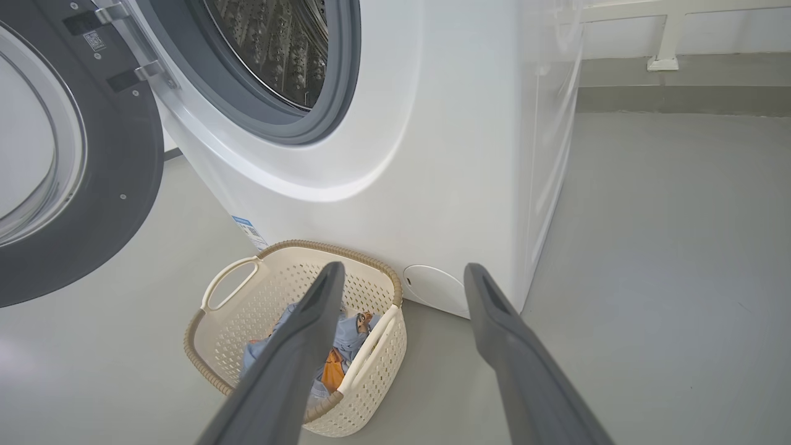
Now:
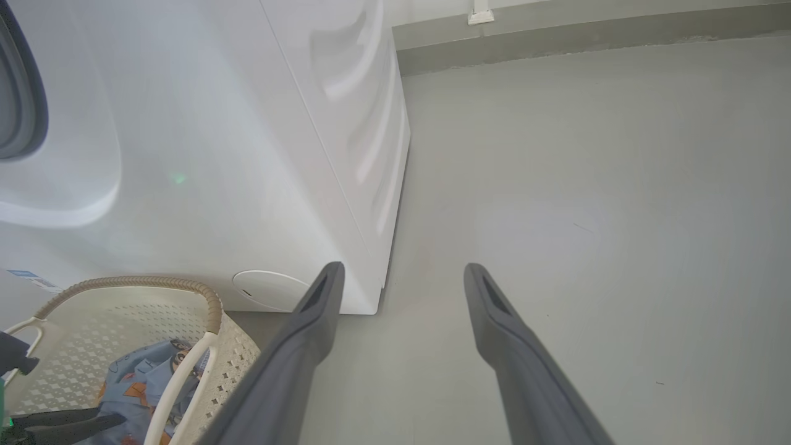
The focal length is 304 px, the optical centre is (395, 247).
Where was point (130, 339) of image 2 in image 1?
[305, 290]
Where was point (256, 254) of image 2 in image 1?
[440, 255]
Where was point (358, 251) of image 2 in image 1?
[521, 274]
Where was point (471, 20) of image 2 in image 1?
[651, 66]
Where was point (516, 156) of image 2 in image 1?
[683, 217]
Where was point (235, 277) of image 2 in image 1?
[409, 267]
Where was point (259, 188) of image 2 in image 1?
[480, 210]
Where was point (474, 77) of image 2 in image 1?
[644, 125]
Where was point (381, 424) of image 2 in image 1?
[501, 428]
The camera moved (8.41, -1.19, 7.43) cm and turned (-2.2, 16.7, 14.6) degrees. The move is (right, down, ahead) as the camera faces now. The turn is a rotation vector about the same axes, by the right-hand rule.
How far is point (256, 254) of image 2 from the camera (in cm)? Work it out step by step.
Match in image 1: (440, 255)
Lens distortion: small
Corrected for the turn = (440, 255) rotated by (2.2, -16.7, -14.6) degrees = (351, 243)
Shift in x = 351 - 256 = 95 px
Pixels from centre = 351 - 395 = -44 px
Depth = (focal length · move right - pixels from centre · move ahead) / shift = (304 · 8.41 - (-44) · 7.43) / 95 = (2556.64 - (-326.92)) / 95 = 2883.56 / 95 = 30.4 cm
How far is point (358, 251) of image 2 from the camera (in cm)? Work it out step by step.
Match in image 1: (521, 274)
Lens distortion: small
Corrected for the turn = (521, 274) rotated by (2.2, -16.7, -14.6) degrees = (428, 241)
Shift in x = 428 - 358 = 70 px
Pixels from centre = 428 - 395 = 33 px
Depth = (focal length · move right - pixels from centre · move ahead) / shift = (304 · 8.41 - 33 · 7.43) / 70 = (2556.64 - 245.19) / 70 = 2311.45 / 70 = 33.0 cm
